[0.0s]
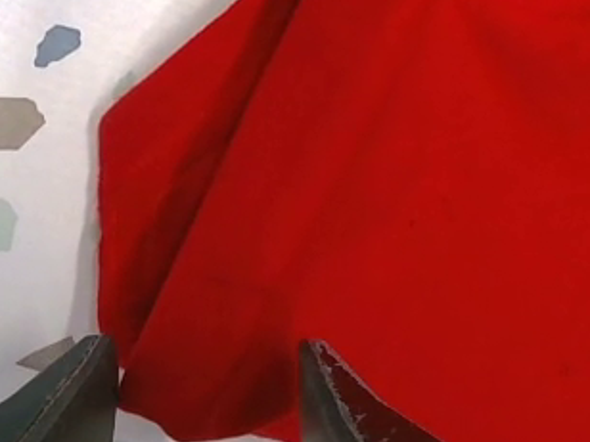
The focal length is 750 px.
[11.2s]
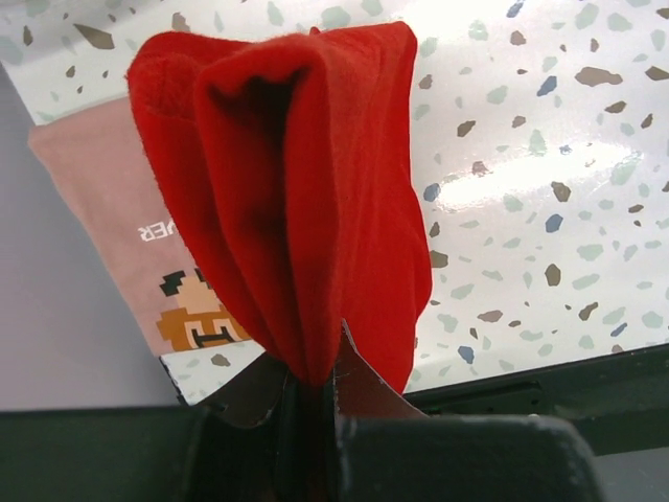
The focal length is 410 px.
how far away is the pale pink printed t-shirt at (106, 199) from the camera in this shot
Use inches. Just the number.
13.1
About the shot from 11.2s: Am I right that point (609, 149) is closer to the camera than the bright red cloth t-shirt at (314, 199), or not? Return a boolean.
false
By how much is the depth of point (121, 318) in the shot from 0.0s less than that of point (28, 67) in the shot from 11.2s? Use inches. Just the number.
6.0
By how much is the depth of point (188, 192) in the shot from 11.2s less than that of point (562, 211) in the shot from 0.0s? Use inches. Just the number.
4.0
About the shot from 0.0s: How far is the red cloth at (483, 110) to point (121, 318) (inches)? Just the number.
3.9
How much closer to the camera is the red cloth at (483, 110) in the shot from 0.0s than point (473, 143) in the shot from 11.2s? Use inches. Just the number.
5.0
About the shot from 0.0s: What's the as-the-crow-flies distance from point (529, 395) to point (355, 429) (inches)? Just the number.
4.4
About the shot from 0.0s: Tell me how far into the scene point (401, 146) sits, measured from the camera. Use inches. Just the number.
7.0
